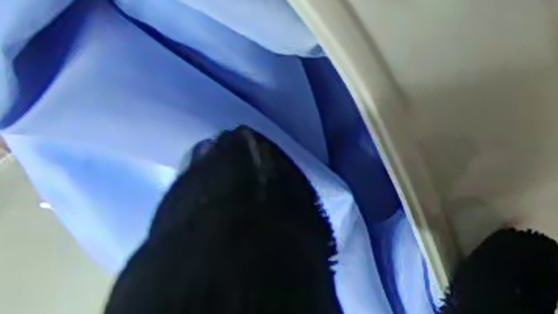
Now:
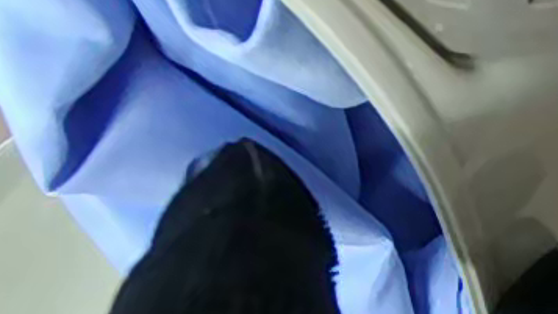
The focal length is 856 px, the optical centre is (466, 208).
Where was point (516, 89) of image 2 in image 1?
moved
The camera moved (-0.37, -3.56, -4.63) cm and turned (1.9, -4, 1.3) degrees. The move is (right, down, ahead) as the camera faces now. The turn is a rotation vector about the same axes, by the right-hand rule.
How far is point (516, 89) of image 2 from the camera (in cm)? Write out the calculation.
In image 1: it moved, so can't triangulate
Estimated depth ~ 12.6 cm
